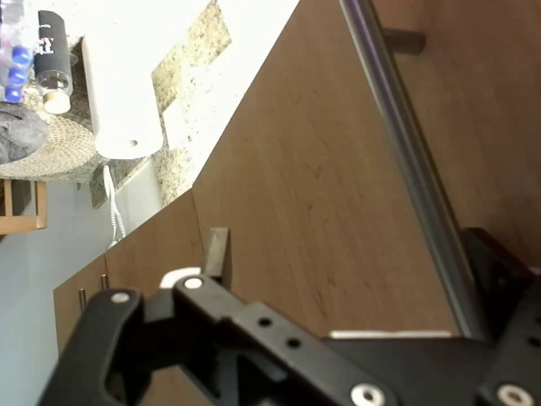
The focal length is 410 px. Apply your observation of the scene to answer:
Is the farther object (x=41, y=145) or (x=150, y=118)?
(x=41, y=145)

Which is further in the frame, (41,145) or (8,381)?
(8,381)

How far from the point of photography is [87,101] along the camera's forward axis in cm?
110.5

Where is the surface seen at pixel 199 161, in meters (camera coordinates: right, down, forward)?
(-0.175, -0.103, 1.023)

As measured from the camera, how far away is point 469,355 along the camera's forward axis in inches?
3.58

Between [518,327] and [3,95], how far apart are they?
3.643 feet

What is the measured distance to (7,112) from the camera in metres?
0.99

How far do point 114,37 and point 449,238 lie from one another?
106.5cm

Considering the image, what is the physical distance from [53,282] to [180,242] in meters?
1.62

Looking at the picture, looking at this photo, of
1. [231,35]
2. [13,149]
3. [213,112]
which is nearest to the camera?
[231,35]

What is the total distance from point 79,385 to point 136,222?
4.116 feet

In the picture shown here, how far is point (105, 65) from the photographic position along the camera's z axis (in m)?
0.99

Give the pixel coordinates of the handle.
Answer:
[408,152]

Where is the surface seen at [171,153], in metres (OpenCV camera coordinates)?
(-0.272, -0.137, 1.137)

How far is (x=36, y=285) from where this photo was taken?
2.04 meters

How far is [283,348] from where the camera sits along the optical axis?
8.4 centimetres

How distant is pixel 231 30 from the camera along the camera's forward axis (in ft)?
2.81

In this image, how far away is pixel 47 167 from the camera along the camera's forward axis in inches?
53.25
